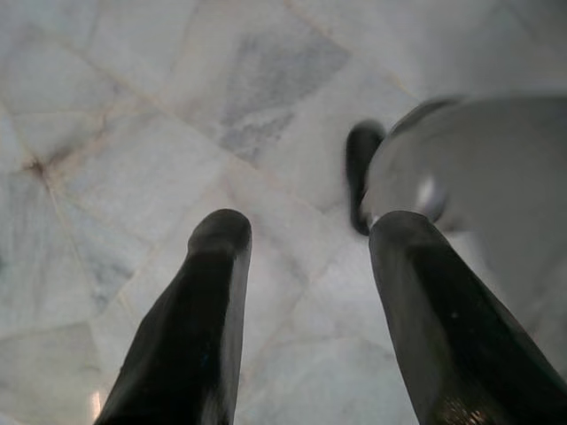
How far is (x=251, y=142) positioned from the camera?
0.611 m

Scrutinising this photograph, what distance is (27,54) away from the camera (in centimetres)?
61.2

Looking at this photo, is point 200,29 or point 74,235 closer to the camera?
point 200,29

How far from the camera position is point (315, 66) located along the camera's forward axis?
1.897ft

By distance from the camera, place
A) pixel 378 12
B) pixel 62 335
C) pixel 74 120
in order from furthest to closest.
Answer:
1. pixel 62 335
2. pixel 74 120
3. pixel 378 12

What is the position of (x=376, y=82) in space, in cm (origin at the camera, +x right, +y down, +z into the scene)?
(14.9, -22.0, 57.6)

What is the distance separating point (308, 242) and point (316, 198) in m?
0.080

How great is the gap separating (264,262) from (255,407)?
305mm

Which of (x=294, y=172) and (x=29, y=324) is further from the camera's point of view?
(x=29, y=324)

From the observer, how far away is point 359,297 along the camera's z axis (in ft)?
2.134

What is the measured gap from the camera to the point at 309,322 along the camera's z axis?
2.186 feet

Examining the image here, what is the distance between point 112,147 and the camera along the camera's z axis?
2.076 feet

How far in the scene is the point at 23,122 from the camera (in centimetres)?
63.6

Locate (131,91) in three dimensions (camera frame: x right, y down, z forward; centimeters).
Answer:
(-26.8, -22.0, 61.2)

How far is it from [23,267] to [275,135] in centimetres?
55.9

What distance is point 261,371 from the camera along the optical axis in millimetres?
692

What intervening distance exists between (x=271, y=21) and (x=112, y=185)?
0.398 metres

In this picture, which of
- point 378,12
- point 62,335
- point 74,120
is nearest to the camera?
point 378,12

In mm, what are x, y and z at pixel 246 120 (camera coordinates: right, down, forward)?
(-66, -165, 605)

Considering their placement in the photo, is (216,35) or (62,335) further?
(62,335)

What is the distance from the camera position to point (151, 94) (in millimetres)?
610

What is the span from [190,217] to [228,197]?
8.0 centimetres

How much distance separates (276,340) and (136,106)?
49.6cm
